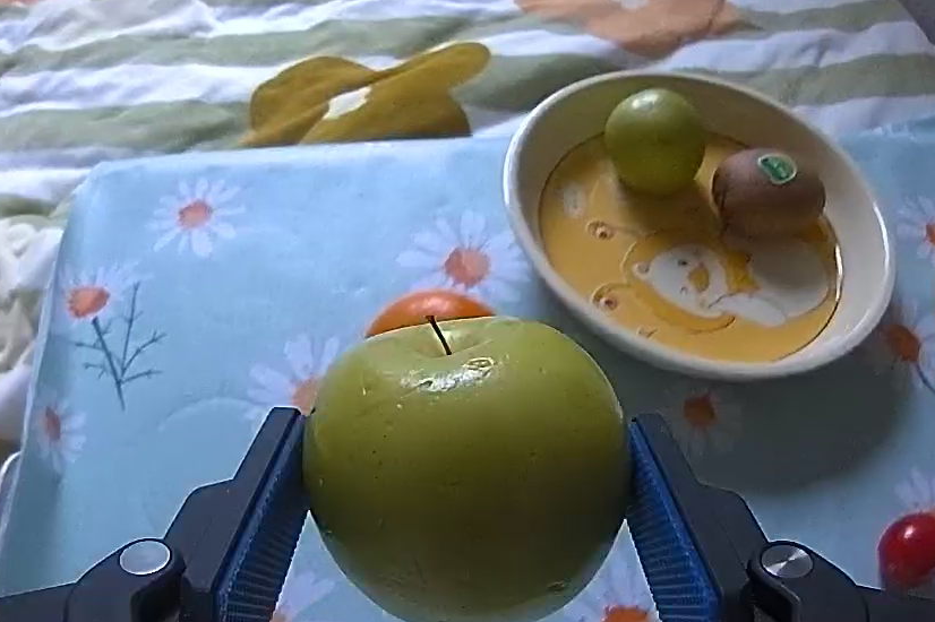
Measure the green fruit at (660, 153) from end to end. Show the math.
Real size ~ 5.2 cm
Opposite edges: (636, 93), (676, 190)
Size in the image = sqrt((676 - 636)**2 + (190 - 93)**2) = 105 px
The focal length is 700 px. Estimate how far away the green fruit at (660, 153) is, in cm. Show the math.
Distance from the camera = focal length * real size / size in the image = 700 * 5.2 / 105 = 34.7 cm
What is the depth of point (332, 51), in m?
0.753
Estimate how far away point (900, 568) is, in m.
0.213
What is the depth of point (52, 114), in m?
0.686
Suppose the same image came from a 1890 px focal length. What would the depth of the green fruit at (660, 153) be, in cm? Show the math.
Distance from the camera = focal length * real size / size in the image = 1890 * 5.2 / 105 = 93.6 cm
